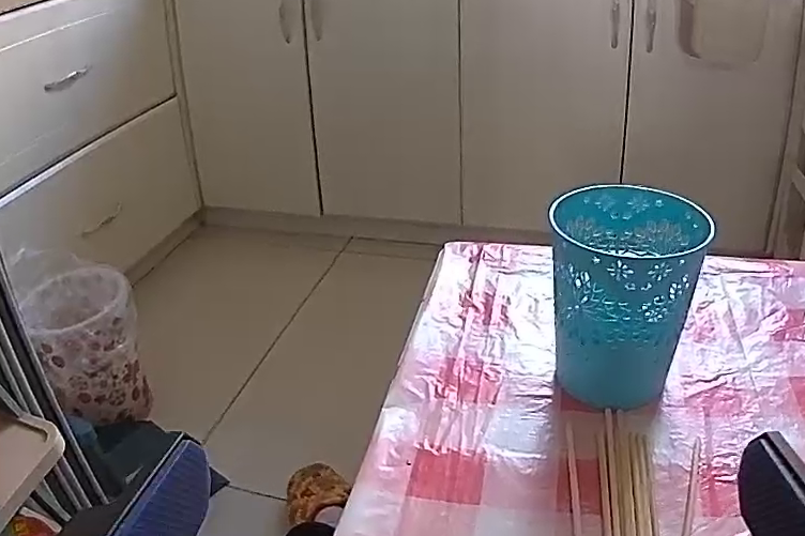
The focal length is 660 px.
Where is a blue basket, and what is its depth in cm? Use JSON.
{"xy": [632, 275], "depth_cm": 47.3}
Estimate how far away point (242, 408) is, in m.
1.17
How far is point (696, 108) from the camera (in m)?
1.37
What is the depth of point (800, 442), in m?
0.50
